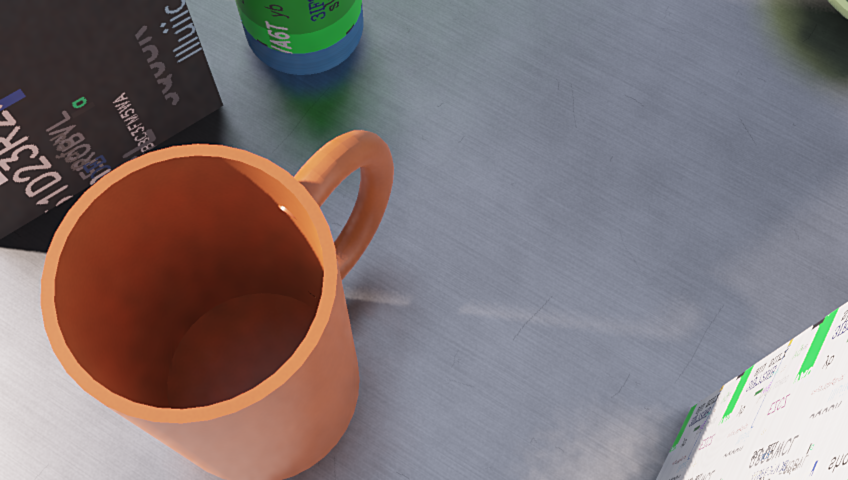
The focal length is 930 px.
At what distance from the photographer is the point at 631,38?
1.197 feet

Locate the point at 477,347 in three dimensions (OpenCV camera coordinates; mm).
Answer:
(18, 37, 318)

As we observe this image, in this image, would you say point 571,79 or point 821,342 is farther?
point 571,79

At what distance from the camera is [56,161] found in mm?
313

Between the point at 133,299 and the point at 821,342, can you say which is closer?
the point at 821,342

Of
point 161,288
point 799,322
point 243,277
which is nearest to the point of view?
point 161,288

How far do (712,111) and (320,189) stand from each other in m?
0.184

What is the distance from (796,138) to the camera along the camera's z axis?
35.0 centimetres

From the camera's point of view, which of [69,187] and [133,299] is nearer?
[133,299]

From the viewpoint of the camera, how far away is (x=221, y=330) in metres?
0.315

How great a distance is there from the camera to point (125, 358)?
10.25 inches

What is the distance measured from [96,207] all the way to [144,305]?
0.059 m

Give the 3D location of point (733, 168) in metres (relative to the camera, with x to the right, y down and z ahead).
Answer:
(0.115, -0.027, 0.345)

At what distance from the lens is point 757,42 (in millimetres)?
365

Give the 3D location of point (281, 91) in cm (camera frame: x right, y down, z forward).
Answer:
(-5.4, -5.7, 35.3)

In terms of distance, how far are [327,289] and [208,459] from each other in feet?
0.240

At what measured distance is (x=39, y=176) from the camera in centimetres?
31.4

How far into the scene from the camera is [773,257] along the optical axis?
13.09 inches

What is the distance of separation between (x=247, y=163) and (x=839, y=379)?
0.136 metres

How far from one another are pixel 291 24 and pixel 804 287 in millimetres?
203

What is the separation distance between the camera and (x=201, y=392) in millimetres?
307

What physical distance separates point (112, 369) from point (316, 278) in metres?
0.063

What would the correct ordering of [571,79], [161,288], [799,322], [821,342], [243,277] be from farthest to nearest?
[571,79] > [799,322] > [243,277] > [161,288] > [821,342]
